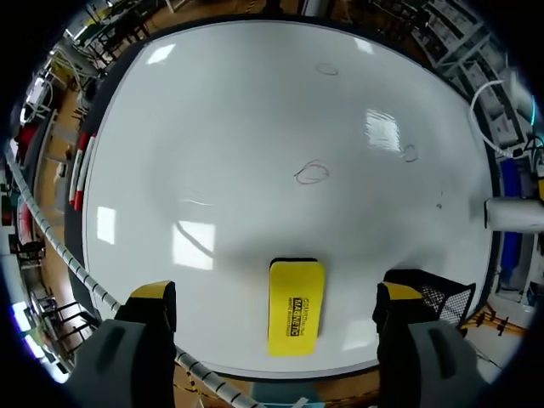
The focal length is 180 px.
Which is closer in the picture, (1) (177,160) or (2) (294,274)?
(2) (294,274)

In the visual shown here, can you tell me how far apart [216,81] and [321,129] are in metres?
0.153

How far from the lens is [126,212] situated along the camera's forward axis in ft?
0.555

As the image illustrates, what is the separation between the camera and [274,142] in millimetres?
180

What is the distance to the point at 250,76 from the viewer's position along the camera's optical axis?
0.185m

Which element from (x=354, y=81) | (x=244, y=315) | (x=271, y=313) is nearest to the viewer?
(x=271, y=313)

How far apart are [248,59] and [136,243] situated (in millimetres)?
289

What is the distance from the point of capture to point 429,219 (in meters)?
0.180

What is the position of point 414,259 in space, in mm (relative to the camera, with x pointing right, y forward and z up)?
(181, 177, -67)

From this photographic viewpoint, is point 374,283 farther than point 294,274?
Yes

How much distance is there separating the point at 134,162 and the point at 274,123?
7.27 inches

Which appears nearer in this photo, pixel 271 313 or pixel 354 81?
pixel 271 313

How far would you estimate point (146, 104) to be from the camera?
179 millimetres

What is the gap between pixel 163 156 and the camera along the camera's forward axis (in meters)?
0.175

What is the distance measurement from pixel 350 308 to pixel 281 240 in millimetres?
117

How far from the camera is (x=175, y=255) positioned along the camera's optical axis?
0.556 ft

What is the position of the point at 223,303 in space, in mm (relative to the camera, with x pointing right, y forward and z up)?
(-57, 168, -103)

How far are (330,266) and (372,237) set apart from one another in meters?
0.058

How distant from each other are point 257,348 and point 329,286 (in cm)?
11.7

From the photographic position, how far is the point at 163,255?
0.169 meters

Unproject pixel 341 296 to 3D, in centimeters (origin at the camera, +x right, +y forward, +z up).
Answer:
(7.2, 17.2, -9.7)

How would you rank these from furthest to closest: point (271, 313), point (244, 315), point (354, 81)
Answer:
point (354, 81)
point (244, 315)
point (271, 313)

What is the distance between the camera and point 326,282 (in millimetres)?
173
